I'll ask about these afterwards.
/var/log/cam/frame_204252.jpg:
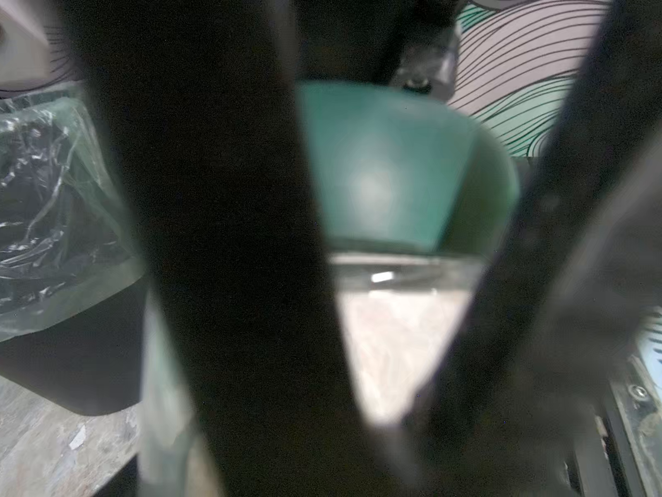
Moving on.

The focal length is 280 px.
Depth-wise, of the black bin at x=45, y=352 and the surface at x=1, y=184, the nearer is the surface at x=1, y=184.
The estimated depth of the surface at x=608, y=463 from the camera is 21 cm.
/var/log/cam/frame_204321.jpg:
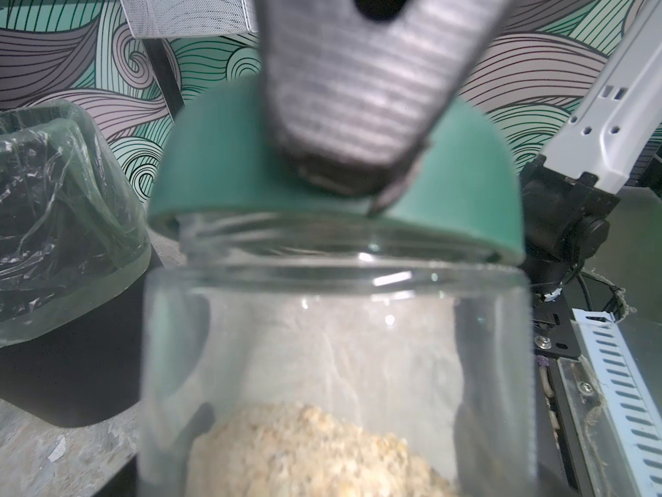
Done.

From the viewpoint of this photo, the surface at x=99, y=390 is 27 cm away.
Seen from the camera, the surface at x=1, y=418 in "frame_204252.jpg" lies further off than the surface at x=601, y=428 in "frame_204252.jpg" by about 8 cm.
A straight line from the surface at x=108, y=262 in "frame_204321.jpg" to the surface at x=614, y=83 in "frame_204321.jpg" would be 45 cm long.
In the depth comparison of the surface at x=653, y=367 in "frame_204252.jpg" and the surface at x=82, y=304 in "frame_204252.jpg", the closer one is the surface at x=82, y=304 in "frame_204252.jpg".
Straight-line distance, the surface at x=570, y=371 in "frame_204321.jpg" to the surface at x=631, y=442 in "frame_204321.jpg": 6 cm.
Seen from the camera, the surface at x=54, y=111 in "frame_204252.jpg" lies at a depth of 18 cm.
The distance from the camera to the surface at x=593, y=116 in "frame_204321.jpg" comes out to 25 cm.
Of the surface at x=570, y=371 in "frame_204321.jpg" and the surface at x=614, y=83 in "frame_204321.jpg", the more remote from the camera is the surface at x=570, y=371 in "frame_204321.jpg".
